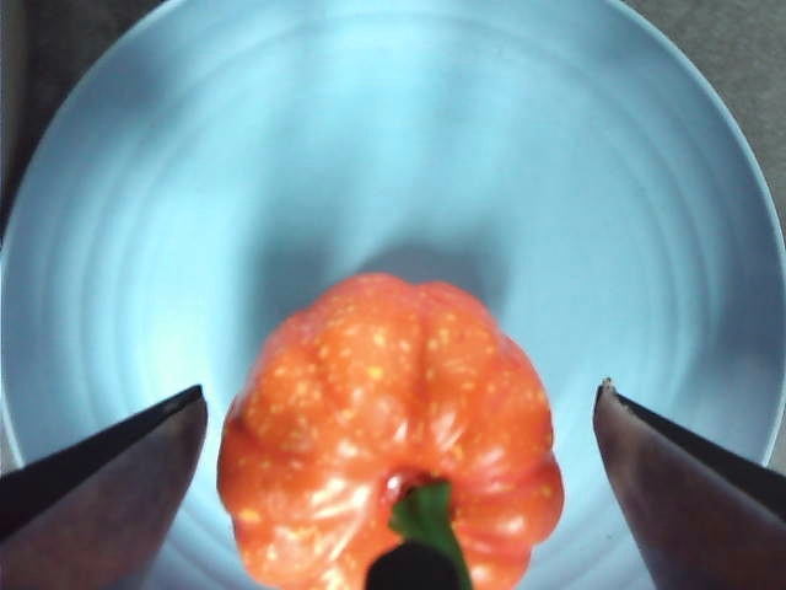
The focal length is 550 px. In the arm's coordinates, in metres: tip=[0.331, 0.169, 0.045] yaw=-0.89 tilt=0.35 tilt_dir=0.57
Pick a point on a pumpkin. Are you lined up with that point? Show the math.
Pumpkin: pixel (393, 419)
Going straight down, the gripper lands at: (402, 400)
Error right in the picture ≈ -0.003 m
Error up in the picture ≈ 0.001 m
Picture right, in the arm's axes = (cos(yaw), sin(yaw)) = (cos(-0.89), sin(-0.89)) = (0.629, -0.777)
Picture up, in the arm's axes = (-sin(yaw), cos(yaw)) = (0.777, 0.629)
Move = error right · picture right + error up · picture up = -0.003 · (0.629, -0.777) + 0.001 · (0.777, 0.629) = (-0.001, 0.003) m
New position = tip + move = (0.331, 0.169) + (-0.001, 0.003) = (0.330, 0.172) m
Distance to move = √((-0.001)² + 0.003²) = 0.003 m
Lined up (within 0.02 m)? 0.003 < 0.02, so yes
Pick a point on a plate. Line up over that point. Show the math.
Plate: pixel (393, 148)
Going straight down, the gripper lands at: (402, 400)
Error right in the picture ≈ -0.002 m
Error up in the picture ≈ 0.067 m
Picture right, in the arm's axes = (cos(yaw), sin(yaw)) = (cos(-0.89), sin(-0.89)) = (0.629, -0.777)
Picture up, in the arm's axes = (-sin(yaw), cos(yaw)) = (0.777, 0.629)
Move = error right · picture right + error up · picture up = -0.002 · (0.629, -0.777) + 0.067 · (0.777, 0.629) = (0.051, 0.044) m
New position = tip + move = (0.331, 0.169) + (0.051, 0.044) = (0.382, 0.213) m
Distance to move = √(0.051² + 0.044²) = 0.067 m
Lined up before moving (within 0.02 m)? 0.067 ≥ 0.02, so no
